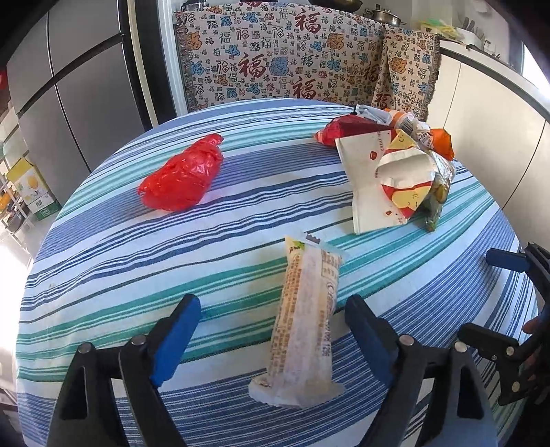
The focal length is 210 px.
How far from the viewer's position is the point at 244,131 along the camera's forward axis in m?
0.267

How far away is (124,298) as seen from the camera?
11.7cm

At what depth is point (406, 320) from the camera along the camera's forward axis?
10.8 cm

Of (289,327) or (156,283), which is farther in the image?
(156,283)

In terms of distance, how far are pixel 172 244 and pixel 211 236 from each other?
3.1 centimetres

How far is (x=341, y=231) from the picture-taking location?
6.02 inches

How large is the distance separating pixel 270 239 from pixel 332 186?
0.084 meters

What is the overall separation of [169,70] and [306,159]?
2.675 ft

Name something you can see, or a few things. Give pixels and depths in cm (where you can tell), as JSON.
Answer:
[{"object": "striped tablecloth", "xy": [103, 275], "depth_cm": 12.7}, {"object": "patterned throw", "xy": [275, 58], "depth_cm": 66.5}, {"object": "steel fridge", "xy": [69, 103]}, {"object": "long pale snack wrapper", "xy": [306, 320], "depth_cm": 8.8}, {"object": "crumpled red plastic bag", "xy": [182, 175], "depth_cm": 14.6}]

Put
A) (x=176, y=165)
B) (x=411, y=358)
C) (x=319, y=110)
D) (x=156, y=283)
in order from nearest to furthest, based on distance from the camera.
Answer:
(x=411, y=358)
(x=156, y=283)
(x=176, y=165)
(x=319, y=110)

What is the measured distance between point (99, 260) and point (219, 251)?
4.37 inches

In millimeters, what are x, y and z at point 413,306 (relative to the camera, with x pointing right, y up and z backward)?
(94, -45, -113)

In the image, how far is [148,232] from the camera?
0.503 ft

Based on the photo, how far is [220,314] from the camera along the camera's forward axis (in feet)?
0.378

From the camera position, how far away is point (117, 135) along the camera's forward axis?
2.298 feet

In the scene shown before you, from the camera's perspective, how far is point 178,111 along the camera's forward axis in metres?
0.726

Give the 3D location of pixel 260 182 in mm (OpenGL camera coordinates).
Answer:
(-11, 52, -189)

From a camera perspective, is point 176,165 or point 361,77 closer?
point 176,165
